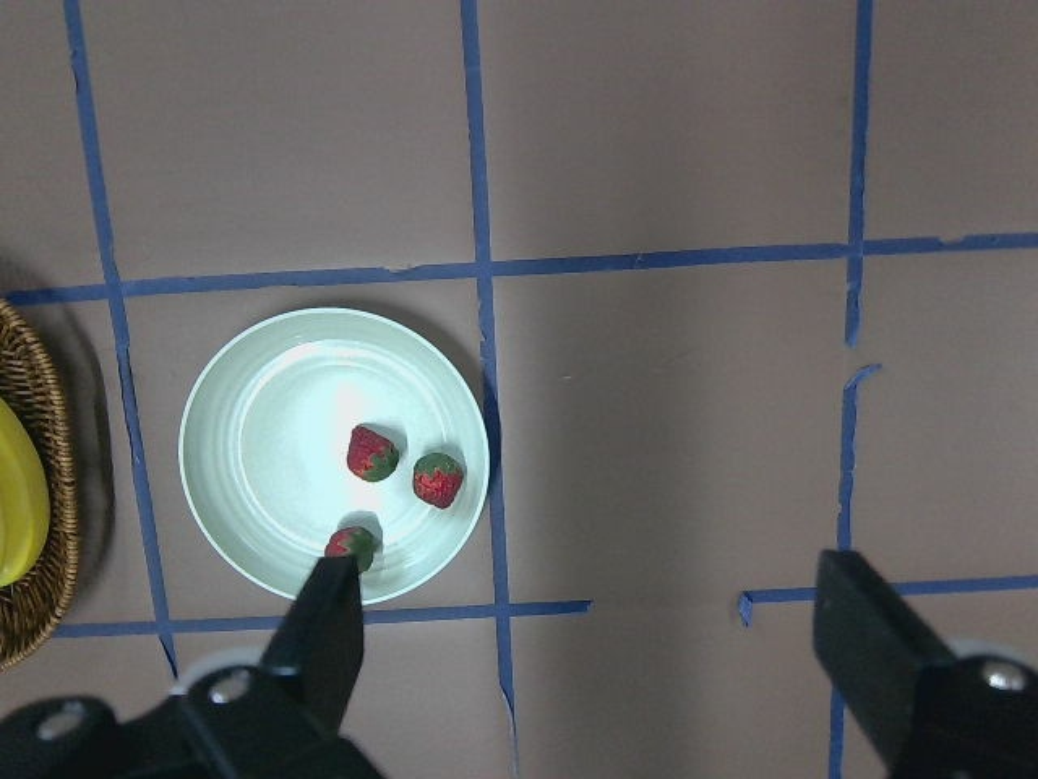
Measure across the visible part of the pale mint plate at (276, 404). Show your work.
Actual span ≈ 19.7 cm
Opposite edges: (179, 444), (488, 464)
Span in the image = √((488 - 179)² + (464 - 444)²) = 310 px
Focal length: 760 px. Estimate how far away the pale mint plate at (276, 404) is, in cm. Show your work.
Distance from the camera = focal length × actual span / span in the image = 760 × 19.7 / 310 = 48.3 cm
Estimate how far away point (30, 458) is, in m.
0.474
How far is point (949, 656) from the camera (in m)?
0.109
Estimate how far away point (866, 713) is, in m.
0.123
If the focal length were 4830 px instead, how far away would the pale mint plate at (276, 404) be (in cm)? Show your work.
Distance from the camera = focal length × actual span / span in the image = 4830 × 19.7 / 310 = 306.9 cm
